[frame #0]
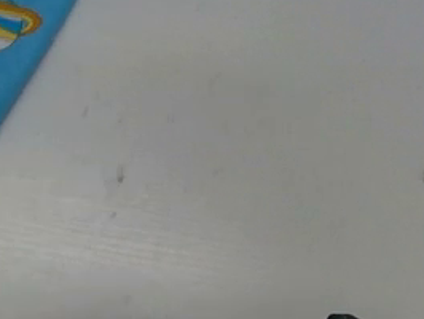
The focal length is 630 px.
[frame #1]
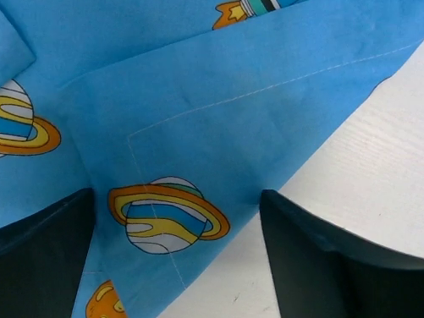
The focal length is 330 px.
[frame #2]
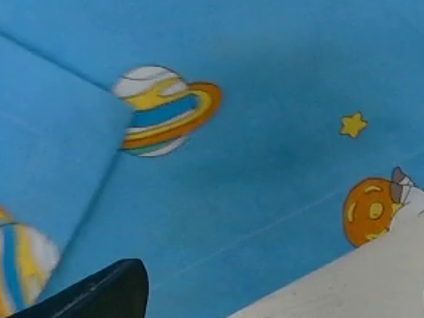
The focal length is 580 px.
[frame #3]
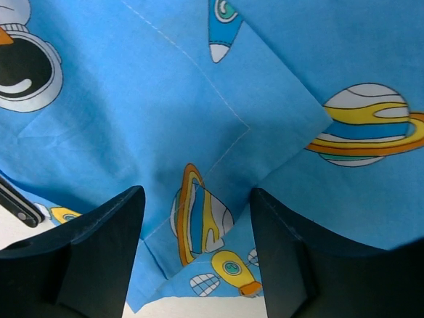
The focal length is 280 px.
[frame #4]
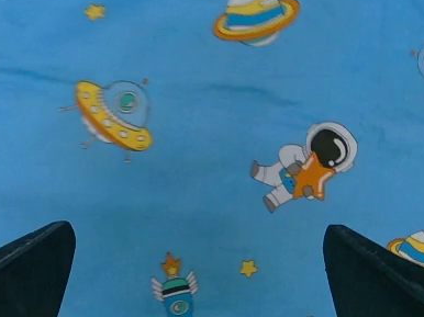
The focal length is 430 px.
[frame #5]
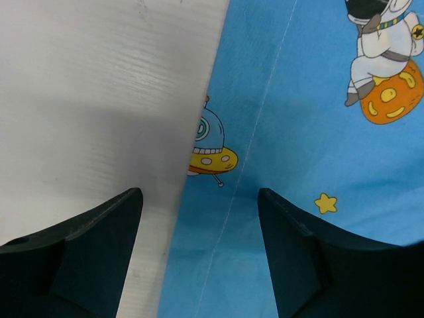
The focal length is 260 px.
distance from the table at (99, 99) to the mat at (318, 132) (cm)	11.7
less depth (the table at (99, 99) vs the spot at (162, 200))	table at (99, 99)
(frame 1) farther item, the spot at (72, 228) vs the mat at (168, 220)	mat at (168, 220)
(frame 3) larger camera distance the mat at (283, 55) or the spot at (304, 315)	mat at (283, 55)
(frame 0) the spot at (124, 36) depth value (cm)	38.7
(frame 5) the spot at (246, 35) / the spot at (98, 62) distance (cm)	7.2
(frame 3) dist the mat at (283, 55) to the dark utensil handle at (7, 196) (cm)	20.1
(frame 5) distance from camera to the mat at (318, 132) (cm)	14.2
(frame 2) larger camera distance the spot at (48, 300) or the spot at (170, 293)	spot at (170, 293)
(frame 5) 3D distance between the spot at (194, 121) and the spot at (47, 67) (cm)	7.4
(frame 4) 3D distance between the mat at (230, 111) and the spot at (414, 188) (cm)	14.9
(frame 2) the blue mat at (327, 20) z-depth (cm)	25.8
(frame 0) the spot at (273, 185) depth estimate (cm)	38.3
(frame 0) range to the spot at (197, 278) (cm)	36.5
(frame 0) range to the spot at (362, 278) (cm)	38.2
